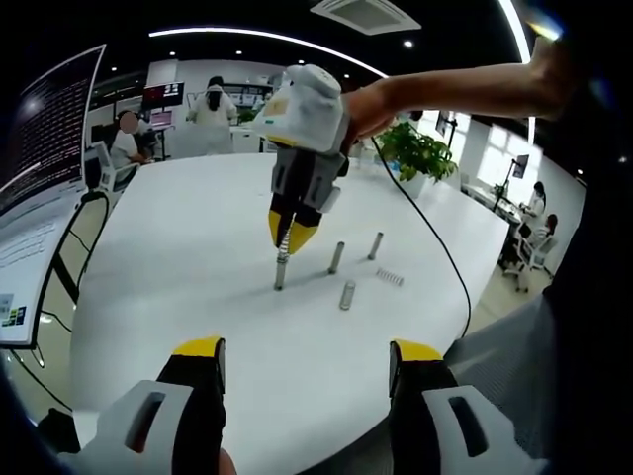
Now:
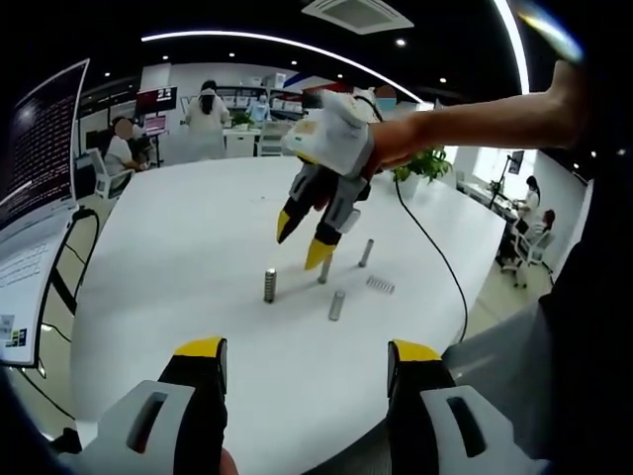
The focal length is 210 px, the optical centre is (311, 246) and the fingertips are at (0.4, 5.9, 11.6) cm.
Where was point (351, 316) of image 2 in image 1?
[359, 307]
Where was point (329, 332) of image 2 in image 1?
[339, 323]
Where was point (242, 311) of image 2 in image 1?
[246, 301]
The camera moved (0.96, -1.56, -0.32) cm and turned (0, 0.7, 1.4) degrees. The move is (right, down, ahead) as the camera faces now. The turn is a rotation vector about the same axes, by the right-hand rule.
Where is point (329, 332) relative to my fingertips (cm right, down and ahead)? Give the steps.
Match in image 1: (339, 323)
Lens distortion: too large to triangulate
Depth by eye ≈ 26.8 cm
Right of the camera ≈ 2.5 cm
Down from the camera ≈ 11.7 cm
From the fingertips = (right, down, depth) - fingertips = (2.5, 11.7, 26.8) - (0.4, 5.9, 11.6) = (2.1, 5.8, 15.2) cm
Between the fingers? no
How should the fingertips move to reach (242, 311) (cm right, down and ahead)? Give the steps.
Match in image 1: (246, 301)
Lens distortion: too large to triangulate
Depth by eye ≈ 27.4 cm
Right of the camera ≈ -9.6 cm
Down from the camera ≈ 9.0 cm
From the fingertips = (right, down, depth) - fingertips = (-9.6, 9.0, 27.4) - (0.4, 5.9, 11.6) = (-10.0, 3.1, 15.8) cm
Between the fingers? no
